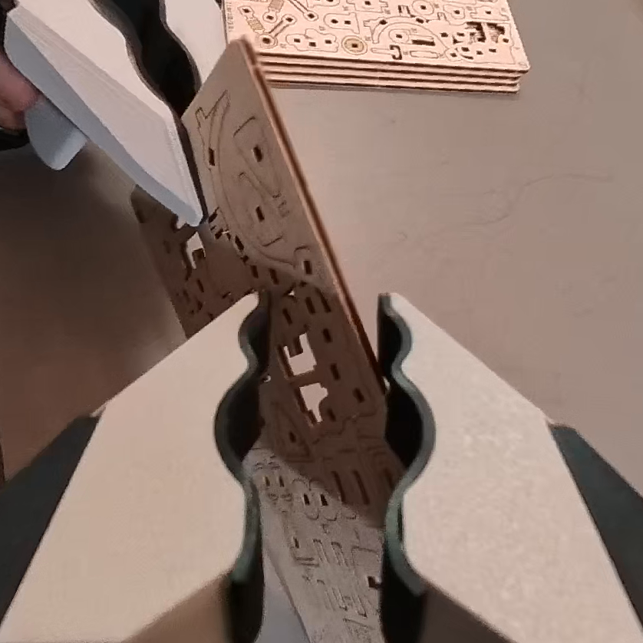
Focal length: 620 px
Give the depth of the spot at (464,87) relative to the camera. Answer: It's about 34.6 cm away.
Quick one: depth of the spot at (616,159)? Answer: Somewhere near 34.5 cm.
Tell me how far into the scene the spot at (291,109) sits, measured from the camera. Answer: 32.0 cm or so.
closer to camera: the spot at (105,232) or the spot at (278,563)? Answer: Going with the spot at (278,563).
